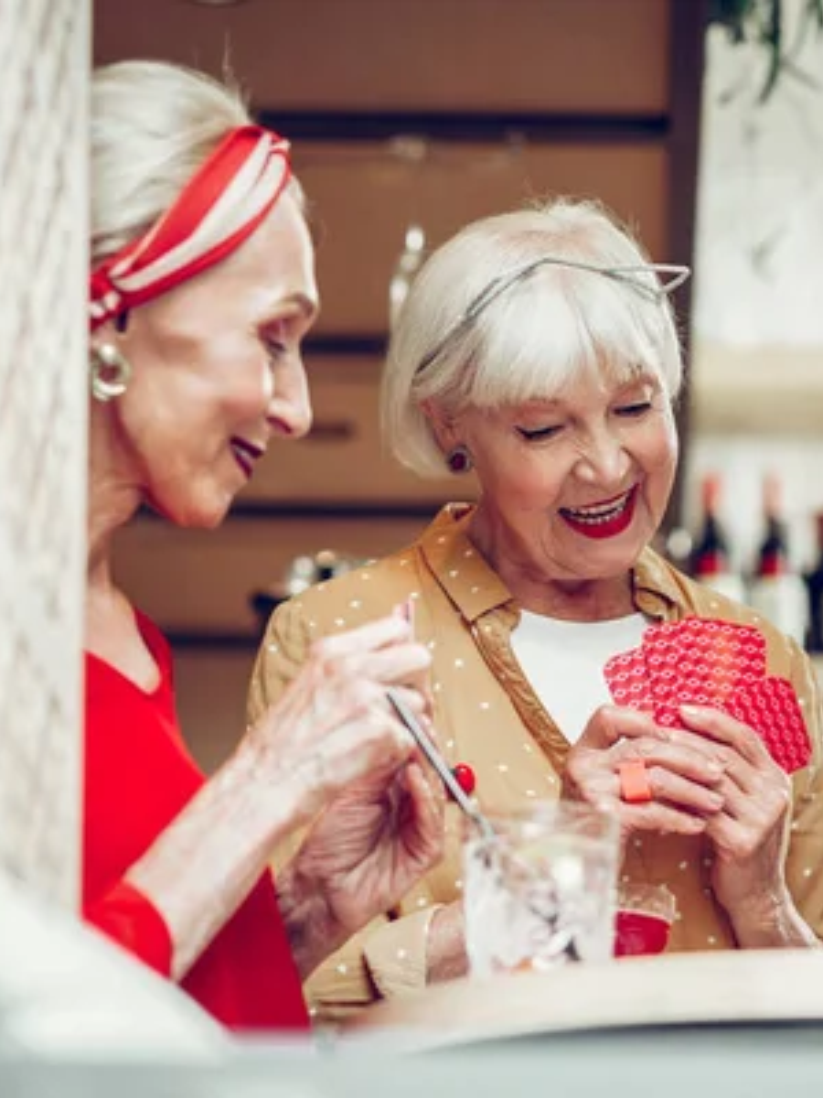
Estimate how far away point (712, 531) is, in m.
4.457
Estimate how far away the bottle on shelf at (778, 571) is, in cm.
436.3
